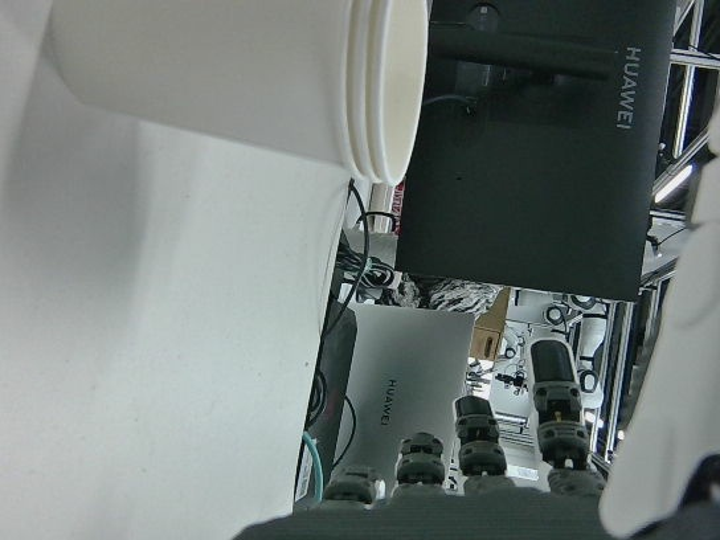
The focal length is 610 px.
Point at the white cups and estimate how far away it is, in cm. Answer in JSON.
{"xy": [253, 74], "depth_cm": 19.2}
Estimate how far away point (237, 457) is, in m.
0.437
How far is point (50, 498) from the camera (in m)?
0.244
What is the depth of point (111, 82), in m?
0.211
